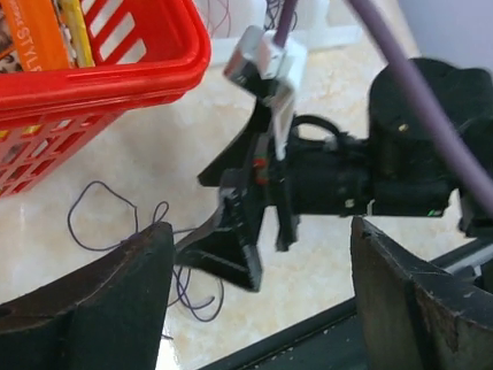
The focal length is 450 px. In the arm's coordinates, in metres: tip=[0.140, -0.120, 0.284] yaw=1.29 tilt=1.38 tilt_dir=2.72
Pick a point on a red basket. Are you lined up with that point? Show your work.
Red basket: at (2, 140)
Going straight down, the gripper lands at: (65, 326)
Offset right in the image ~ -0.079 m
Offset up in the image ~ 0.060 m
Image right, in the arm's axes = (cos(yaw), sin(yaw)) = (cos(1.29), sin(1.29)) = (0.277, 0.961)
Image up, in the arm's axes = (-sin(yaw), cos(yaw)) = (-0.961, 0.277)
Move = offset right * image right + offset up * image up = -0.079 * (0.277, 0.961) + 0.060 * (-0.961, 0.277) = (-0.080, -0.059) m
Goal = tip + move = (0.140, -0.120) + (-0.080, -0.059) = (0.060, -0.179) m
Distance to move = sqrt((-0.080)**2 + (-0.059)**2) = 0.099 m
Lined up (within 0.02 m)? 0.099 >= 0.02, so no
